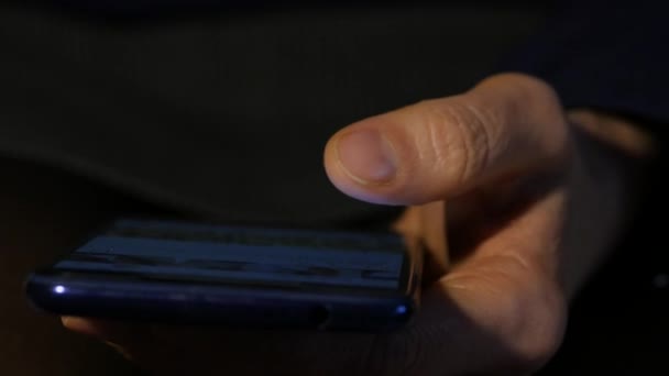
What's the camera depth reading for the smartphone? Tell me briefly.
Somewhere near 11 inches.

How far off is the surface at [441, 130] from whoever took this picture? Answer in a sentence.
The camera is 13 inches from the surface at [441, 130].

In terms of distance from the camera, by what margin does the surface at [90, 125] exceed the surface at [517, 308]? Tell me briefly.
Looks like 3 inches.

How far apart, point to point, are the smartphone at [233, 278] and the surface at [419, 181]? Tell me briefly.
approx 2 inches

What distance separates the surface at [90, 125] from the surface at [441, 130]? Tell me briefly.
Close to 5 inches.

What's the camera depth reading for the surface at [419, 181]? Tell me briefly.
12 inches from the camera.

